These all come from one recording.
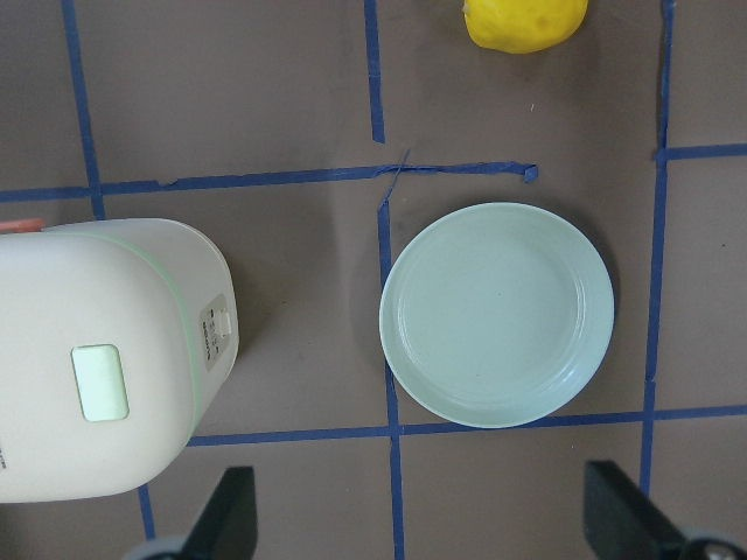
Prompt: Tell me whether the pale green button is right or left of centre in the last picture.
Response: left

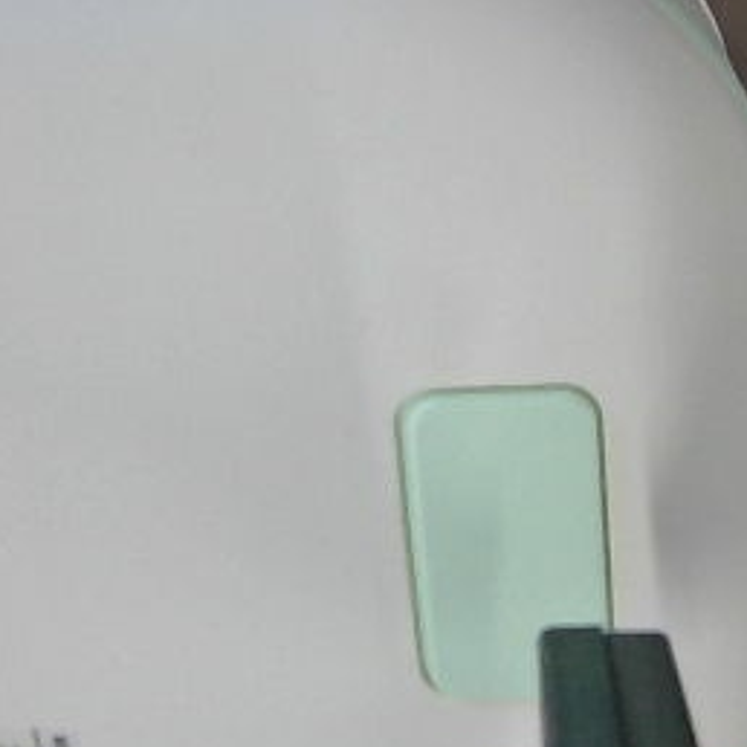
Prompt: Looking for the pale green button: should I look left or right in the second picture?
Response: right

